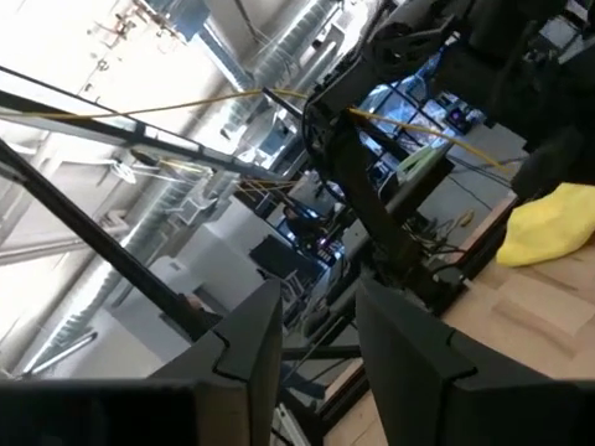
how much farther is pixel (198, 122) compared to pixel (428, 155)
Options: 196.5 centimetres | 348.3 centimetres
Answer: 348.3 centimetres
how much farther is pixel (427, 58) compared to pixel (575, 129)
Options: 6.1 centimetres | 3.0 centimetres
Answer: 6.1 centimetres
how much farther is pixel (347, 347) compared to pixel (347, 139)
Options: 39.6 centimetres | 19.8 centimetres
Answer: 19.8 centimetres
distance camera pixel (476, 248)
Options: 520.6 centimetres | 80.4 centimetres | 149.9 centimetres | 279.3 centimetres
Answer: 80.4 centimetres
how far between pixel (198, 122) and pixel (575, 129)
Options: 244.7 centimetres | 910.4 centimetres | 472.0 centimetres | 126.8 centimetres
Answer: 472.0 centimetres
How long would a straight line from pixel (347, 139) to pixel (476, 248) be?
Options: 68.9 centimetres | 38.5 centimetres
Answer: 38.5 centimetres
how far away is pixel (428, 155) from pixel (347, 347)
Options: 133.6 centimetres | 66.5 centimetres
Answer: 66.5 centimetres
